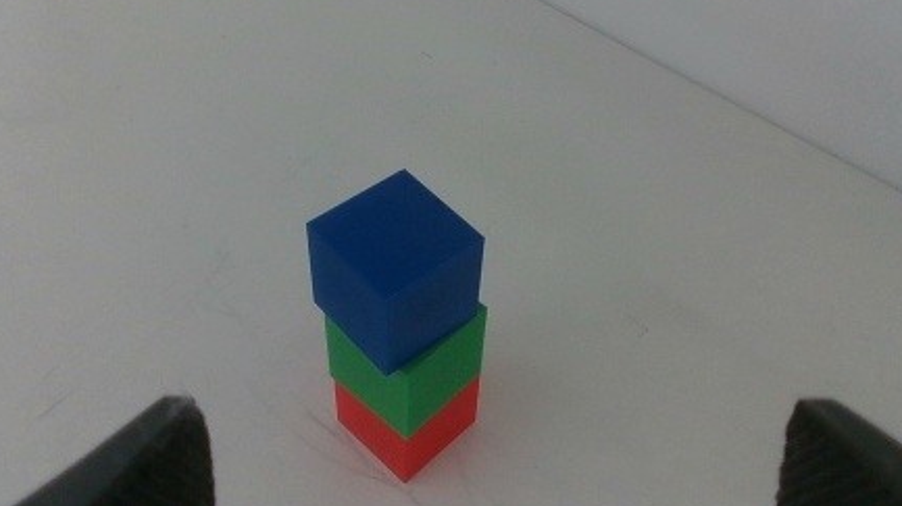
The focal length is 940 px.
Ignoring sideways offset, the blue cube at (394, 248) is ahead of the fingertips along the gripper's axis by 9.5 inches.
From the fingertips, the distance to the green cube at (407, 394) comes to 11.2 inches.
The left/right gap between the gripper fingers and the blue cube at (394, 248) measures 1.2 inches left.
